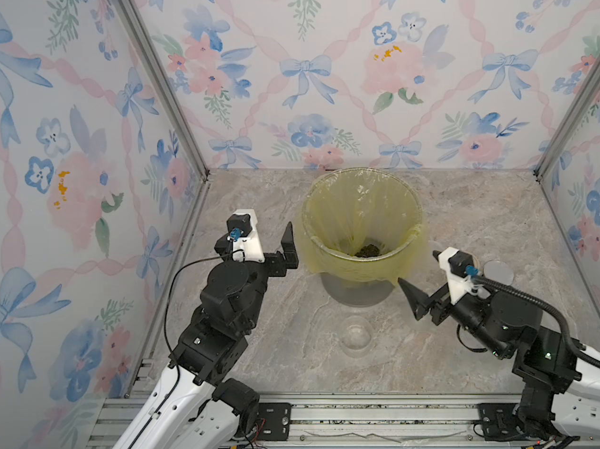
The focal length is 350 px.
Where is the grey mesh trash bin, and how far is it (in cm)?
(357, 293), 95.1 cm
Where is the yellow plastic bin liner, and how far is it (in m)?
(375, 216), 0.896 m
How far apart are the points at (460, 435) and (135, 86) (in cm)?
112.2
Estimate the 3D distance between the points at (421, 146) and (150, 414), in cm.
101.6
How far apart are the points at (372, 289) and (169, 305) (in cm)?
53.1
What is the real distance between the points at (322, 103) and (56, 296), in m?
0.783
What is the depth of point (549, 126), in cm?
112.4
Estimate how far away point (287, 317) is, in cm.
90.9
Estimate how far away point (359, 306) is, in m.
0.925
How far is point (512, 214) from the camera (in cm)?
112.2
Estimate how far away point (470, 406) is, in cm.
79.4
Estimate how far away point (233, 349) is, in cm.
50.8
